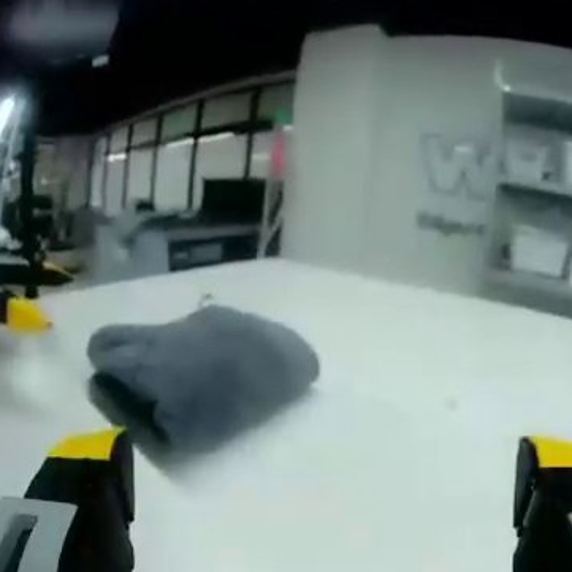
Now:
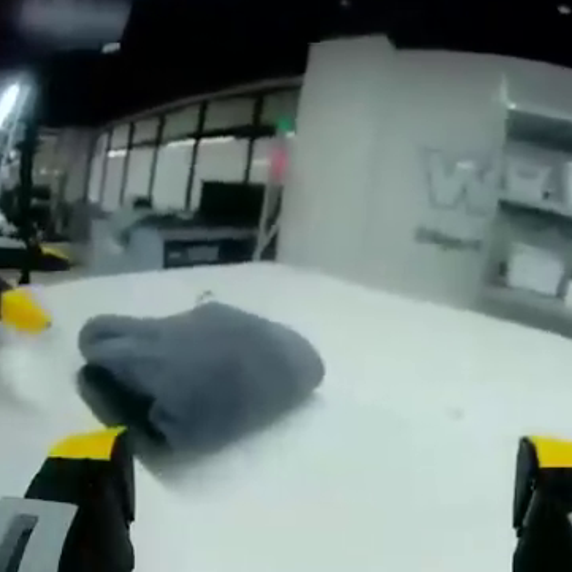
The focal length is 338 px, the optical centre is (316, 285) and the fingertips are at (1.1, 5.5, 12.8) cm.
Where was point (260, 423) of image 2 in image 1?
[257, 420]
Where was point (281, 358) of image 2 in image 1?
[277, 356]
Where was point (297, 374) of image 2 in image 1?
[293, 371]
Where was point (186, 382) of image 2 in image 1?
[186, 383]
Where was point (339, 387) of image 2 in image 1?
[338, 379]
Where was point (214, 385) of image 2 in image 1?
[213, 385]
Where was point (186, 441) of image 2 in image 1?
[185, 440]
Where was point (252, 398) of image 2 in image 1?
[250, 396]
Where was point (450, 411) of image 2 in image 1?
[447, 401]
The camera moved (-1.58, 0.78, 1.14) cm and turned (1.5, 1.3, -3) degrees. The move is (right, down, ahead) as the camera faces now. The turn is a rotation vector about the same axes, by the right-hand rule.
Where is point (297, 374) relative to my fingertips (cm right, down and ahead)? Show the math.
Match in image 1: (293, 371)
Lens distortion: small
With the camera's turn undone = (293, 371) rotated by (-1.5, -1.3, 3) degrees = (280, 379)
Parallax in x = 280 − 297 = -17 px
Pixels from centre = 280 − 316 = -36 px
Depth = (focal length × move right − pixels from centre × move ahead) / parallax = (338 × (-1.58) − (-36) × 1.14) / (-17) = (-534.04 − (-41.04)) / (-17) = -493 / (-17) = 29.0 cm
Right of the camera ≈ -1.7 cm
Down from the camera ≈ 7.9 cm
Offset = (right, down, depth) − fingertips = (-1.7, 7.9, 29.0) − (1.1, 5.5, 12.8) = (-2.8, 2.4, 16.2) cm
Is that point where the fingertips would close? no
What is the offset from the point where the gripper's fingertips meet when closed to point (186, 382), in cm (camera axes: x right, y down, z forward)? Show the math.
Match in image 1: (186, 383)
Lens distortion: too large to triangulate
Depth by eye ≈ 20.6 cm
Right of the camera ≈ -8.7 cm
Down from the camera ≈ 6.5 cm
Offset = (right, down, depth) − fingertips = (-8.7, 6.5, 20.6) − (1.1, 5.5, 12.8) = (-9.8, 1.0, 7.8) cm
Is that point where the fingertips would close? no
